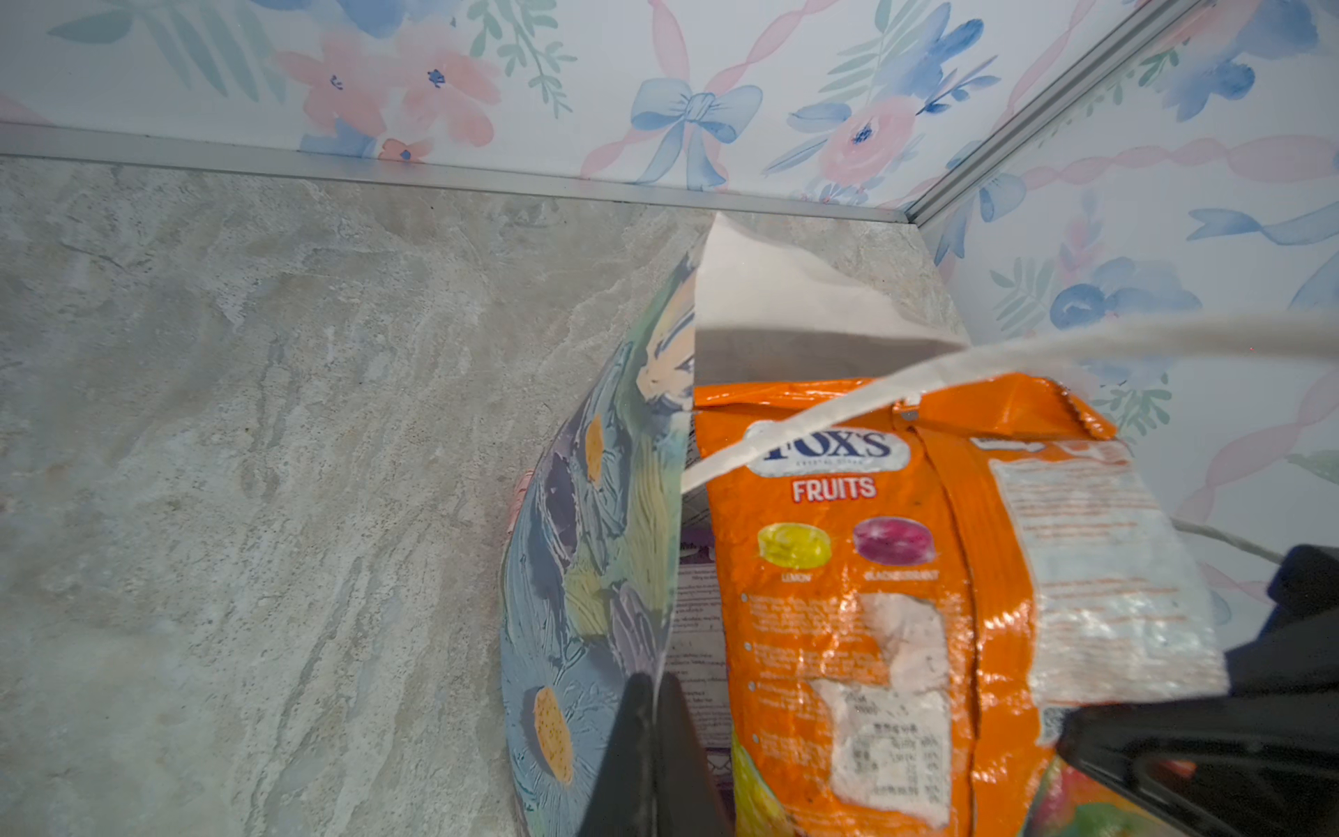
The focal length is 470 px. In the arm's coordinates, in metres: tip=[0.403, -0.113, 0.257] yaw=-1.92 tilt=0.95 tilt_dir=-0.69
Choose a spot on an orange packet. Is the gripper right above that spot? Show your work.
Orange packet: at (834, 616)
Where the gripper would land: (557, 679)
Offset right in the picture: about 0.051 m
Offset up in the picture: about 0.015 m
Picture right, in the arm's axes = (cos(yaw), sin(yaw)) = (cos(-1.92), sin(-1.92)) = (-0.342, -0.940)
Picture up, in the arm's axes = (-sin(yaw), cos(yaw)) = (0.940, -0.342)
Move = offset right * picture right + offset up * picture up = 0.051 * (-0.342, -0.940) + 0.015 * (0.940, -0.342) = (-0.003, -0.053) m
New position = tip + move = (0.403, -0.113) + (-0.003, -0.053) = (0.400, -0.166) m
Length of the move = sqrt((-0.003)^2 + (-0.053)^2) = 0.053 m
Lined up (within 0.02 m)? 0.053 >= 0.02, so no
